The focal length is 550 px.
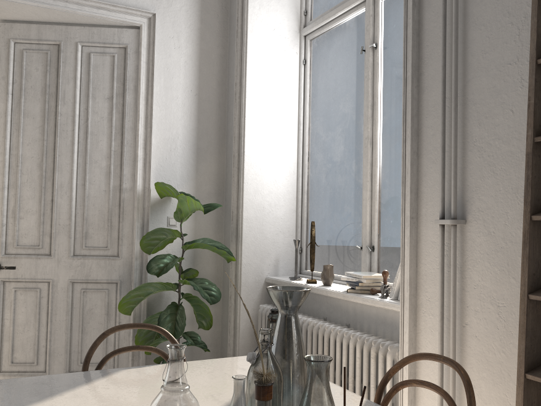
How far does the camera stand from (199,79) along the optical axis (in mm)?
4350

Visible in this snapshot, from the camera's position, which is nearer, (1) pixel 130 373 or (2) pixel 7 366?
(1) pixel 130 373

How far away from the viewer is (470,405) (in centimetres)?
156

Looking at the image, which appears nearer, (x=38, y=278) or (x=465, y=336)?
(x=465, y=336)

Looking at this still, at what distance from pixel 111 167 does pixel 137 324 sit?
7.02ft

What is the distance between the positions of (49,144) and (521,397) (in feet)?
11.7

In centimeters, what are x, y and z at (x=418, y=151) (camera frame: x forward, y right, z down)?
(241, 65, -23)

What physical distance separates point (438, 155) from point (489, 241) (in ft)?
1.46

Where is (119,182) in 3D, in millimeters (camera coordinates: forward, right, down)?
(4115, -1130, -157)

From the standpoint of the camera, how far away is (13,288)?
403cm

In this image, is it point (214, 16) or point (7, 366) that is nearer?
point (7, 366)

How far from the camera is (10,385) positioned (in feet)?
5.93

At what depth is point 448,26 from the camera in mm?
2277

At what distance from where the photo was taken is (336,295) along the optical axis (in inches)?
130

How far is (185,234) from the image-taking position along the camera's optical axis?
154 inches

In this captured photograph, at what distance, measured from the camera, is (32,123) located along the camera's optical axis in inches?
161

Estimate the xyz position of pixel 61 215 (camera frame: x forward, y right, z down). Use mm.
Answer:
(4060, -1542, 91)

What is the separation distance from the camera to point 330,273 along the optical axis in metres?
3.56

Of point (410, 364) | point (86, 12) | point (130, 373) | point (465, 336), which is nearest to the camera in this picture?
point (130, 373)

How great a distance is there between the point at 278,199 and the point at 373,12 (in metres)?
1.52

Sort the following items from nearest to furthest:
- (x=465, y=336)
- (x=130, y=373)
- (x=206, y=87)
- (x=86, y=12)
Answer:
(x=130, y=373) → (x=465, y=336) → (x=86, y=12) → (x=206, y=87)

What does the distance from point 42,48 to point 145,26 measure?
2.57ft

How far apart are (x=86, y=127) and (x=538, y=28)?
10.7 feet
